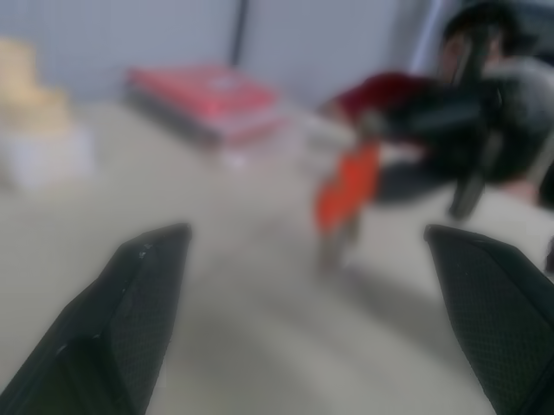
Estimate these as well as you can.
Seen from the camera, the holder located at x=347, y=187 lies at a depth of 14.3 centimetres.
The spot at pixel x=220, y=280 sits 30.1 centimetres from the camera.
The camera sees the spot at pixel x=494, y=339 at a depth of 7.0 centimetres.
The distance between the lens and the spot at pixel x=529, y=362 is 6.1 centimetres.
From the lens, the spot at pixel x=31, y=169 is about 31.8 centimetres away.
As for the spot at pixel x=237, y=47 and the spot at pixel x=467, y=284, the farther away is the spot at pixel x=237, y=47.
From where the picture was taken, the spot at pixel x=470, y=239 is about 8.0 centimetres away.
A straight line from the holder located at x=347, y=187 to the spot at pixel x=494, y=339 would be 8.3 centimetres long.
